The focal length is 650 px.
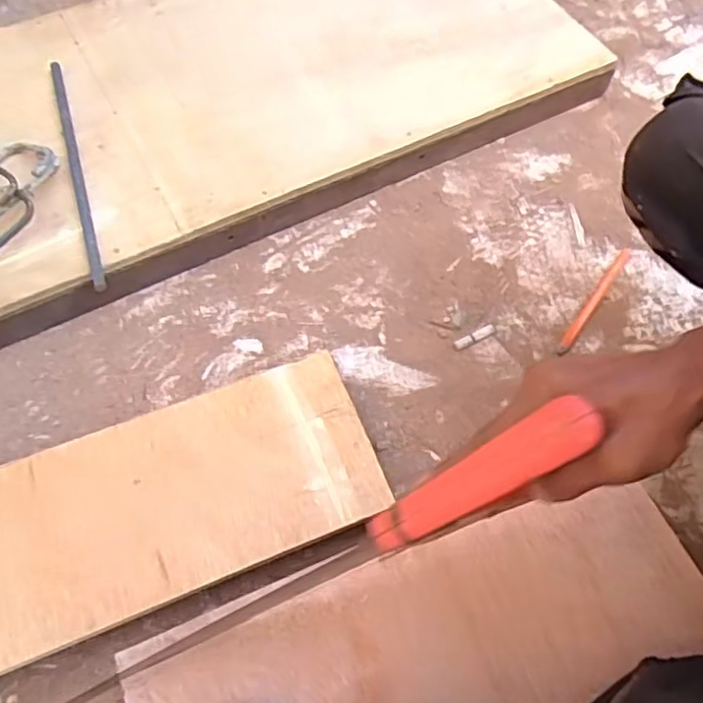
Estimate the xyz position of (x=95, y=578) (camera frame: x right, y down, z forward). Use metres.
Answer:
(-0.198, 0.176, 0.502)

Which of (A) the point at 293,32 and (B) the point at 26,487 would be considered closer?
(B) the point at 26,487

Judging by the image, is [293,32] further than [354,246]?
Yes

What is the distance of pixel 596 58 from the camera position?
81.3 centimetres

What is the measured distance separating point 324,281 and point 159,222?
183 mm

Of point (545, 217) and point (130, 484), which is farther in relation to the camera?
point (545, 217)

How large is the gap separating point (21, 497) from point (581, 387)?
44.8 cm

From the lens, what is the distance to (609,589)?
0.468 meters

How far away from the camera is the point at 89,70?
77.0 cm

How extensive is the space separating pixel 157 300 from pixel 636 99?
67.3 centimetres

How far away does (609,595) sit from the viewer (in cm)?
46.6

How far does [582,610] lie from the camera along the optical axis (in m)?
0.459

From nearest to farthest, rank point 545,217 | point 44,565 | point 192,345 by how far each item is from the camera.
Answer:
point 44,565 → point 192,345 → point 545,217

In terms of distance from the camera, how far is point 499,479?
1.051ft

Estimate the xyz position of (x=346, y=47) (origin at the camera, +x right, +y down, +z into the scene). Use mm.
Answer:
(-7, -382, 814)

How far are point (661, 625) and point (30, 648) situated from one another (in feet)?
1.505

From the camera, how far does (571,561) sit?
474 millimetres

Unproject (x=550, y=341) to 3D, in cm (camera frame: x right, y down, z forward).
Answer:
(21.1, -1.1, 68.5)

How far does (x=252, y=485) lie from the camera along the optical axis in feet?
1.776

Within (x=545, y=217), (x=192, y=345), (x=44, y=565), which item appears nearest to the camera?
(x=44, y=565)

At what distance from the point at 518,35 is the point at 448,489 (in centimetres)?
72.7

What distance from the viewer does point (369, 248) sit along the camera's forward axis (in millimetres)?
729

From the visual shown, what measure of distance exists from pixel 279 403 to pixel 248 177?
0.874 ft
